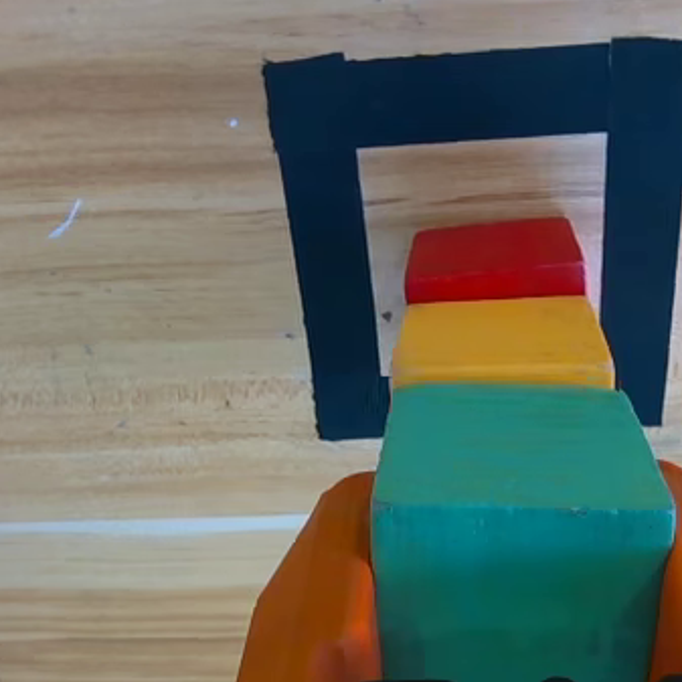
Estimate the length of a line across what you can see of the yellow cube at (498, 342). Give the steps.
Physical span ≈ 3.8 cm
Edges: (399, 342), (604, 342)
Apparent span = 604 − 399 = 205 px
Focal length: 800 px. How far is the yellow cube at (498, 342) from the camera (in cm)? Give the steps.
Depth = focal length × physical span ÷ apparent span = 800 × 3.8 ÷ 205 = 14.8 cm
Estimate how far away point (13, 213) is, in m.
0.208
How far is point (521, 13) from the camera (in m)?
0.183
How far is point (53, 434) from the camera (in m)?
0.241
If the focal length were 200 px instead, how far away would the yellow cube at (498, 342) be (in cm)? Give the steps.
Depth = focal length × physical span ÷ apparent span = 200 × 3.8 ÷ 205 = 3.7 cm
